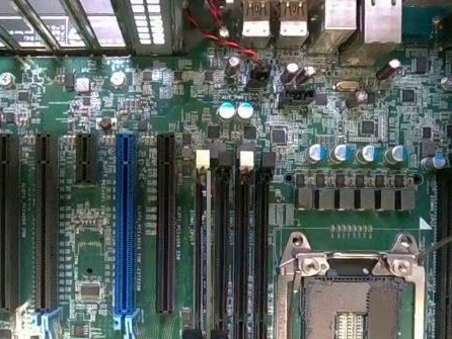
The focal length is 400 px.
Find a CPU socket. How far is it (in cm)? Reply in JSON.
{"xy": [350, 324], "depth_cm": 20.4}
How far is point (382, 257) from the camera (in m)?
0.201
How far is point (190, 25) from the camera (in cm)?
19.6
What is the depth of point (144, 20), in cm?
16.9
